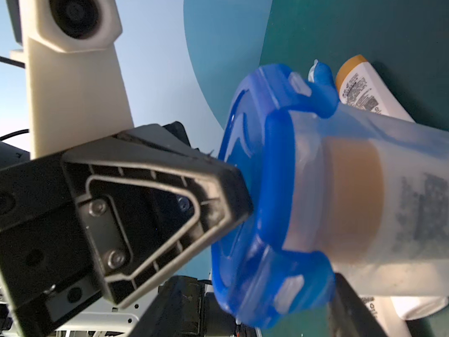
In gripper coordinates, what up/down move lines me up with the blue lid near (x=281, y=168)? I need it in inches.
up: 1.7
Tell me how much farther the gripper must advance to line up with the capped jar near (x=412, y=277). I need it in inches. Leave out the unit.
0.4
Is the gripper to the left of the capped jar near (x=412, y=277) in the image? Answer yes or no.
Yes.
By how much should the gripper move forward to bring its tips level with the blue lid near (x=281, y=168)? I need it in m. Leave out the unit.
0.006
